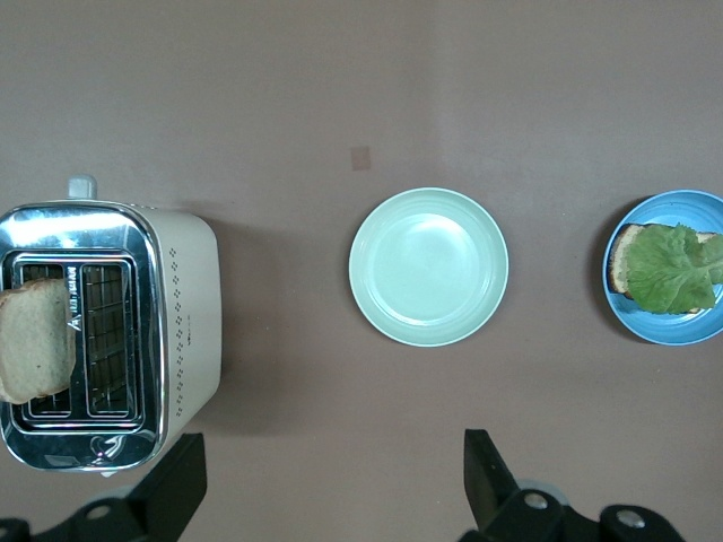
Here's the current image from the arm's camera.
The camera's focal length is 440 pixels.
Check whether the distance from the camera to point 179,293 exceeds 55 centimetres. No.
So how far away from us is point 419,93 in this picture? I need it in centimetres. 55.1 centimetres.
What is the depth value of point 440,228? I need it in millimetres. 558 millimetres.
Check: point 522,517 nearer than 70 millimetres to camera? No.
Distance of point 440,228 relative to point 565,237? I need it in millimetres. 167 millimetres.
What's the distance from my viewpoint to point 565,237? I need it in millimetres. 569 millimetres.
